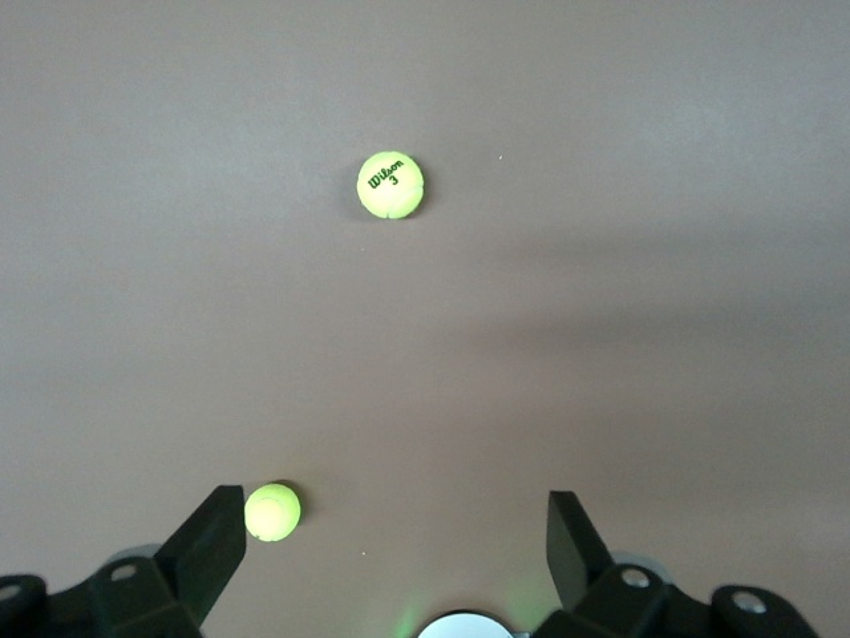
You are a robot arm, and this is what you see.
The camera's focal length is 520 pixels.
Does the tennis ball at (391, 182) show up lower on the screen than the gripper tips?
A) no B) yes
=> A
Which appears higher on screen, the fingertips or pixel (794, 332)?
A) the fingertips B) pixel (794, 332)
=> B
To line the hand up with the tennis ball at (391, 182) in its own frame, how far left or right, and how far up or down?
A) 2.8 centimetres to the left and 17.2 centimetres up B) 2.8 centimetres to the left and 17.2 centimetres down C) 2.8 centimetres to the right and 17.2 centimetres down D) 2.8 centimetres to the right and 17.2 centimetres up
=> A
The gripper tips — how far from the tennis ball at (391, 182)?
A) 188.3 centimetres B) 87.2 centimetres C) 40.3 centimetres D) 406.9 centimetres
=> C
